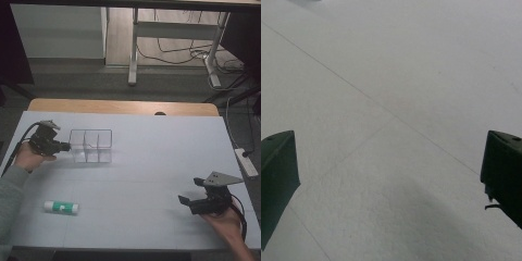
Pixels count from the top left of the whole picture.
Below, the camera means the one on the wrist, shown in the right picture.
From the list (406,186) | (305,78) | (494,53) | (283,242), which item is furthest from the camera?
(494,53)

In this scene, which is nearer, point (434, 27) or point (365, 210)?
point (365, 210)

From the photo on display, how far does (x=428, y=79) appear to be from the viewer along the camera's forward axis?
20.1 centimetres

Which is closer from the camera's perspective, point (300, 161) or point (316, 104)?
point (300, 161)

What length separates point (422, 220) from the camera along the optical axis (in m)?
0.13

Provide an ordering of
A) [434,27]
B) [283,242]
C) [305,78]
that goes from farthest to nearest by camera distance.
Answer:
[434,27], [305,78], [283,242]

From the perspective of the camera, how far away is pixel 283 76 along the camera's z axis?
0.20m

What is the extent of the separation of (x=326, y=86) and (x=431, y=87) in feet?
0.28

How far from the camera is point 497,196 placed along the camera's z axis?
0.09 m

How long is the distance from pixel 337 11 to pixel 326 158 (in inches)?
7.68

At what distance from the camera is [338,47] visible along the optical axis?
8.92 inches

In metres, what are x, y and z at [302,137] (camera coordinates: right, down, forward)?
(-0.063, 0.005, 0.163)

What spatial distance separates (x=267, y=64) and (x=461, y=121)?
17.8cm

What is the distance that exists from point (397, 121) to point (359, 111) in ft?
0.10

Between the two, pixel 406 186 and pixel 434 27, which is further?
pixel 434 27

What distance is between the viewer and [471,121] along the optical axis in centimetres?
17.6

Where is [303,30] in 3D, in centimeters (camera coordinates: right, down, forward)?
(-9.4, -10.6, 24.4)

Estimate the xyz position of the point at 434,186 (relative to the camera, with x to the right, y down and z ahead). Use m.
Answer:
(0.025, 0.034, 0.145)

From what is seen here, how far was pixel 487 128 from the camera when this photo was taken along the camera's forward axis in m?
0.17

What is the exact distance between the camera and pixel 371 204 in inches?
5.40

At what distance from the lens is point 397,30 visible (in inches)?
9.62

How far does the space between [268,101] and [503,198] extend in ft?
0.57

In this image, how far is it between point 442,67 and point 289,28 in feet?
0.55
